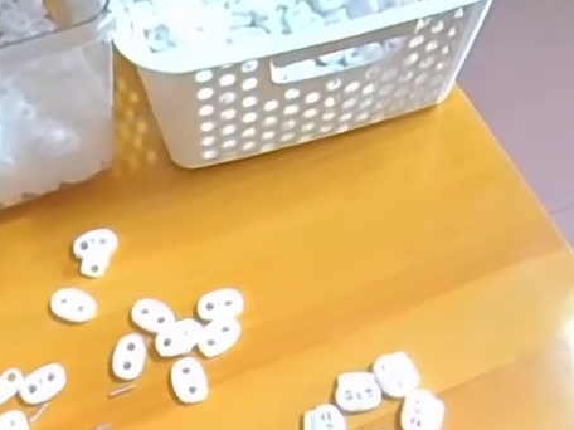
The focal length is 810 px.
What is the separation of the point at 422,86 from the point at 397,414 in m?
0.18

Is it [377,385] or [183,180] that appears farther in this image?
[183,180]

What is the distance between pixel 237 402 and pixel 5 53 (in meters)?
0.20

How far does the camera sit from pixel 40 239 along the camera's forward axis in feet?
1.44

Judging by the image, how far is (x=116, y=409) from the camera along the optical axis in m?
0.40

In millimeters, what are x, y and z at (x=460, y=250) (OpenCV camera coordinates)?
(103, 21, 481)

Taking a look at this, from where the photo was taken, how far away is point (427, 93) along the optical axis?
0.47 metres

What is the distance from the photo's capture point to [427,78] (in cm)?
45.3

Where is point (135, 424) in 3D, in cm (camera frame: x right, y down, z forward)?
(-7.4, 10.3, 39.6)

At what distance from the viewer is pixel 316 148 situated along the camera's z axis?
484 millimetres

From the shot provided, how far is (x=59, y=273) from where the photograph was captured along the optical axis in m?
0.43

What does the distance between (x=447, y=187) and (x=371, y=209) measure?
49 millimetres

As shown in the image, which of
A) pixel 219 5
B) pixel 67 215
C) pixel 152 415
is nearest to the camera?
pixel 152 415

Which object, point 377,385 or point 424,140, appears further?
point 424,140

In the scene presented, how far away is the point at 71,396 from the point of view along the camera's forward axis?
0.40m

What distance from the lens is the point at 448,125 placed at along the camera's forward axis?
0.50 metres

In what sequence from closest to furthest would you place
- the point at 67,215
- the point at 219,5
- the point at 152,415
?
the point at 152,415 < the point at 67,215 < the point at 219,5

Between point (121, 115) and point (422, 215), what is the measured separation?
192 millimetres

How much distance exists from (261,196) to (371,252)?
0.248 ft

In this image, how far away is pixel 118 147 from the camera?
1.569 ft

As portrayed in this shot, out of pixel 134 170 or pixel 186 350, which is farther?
pixel 134 170

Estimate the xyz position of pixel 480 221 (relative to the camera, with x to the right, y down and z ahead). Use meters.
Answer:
(0.115, 0.004, 0.480)

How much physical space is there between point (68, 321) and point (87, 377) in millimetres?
33
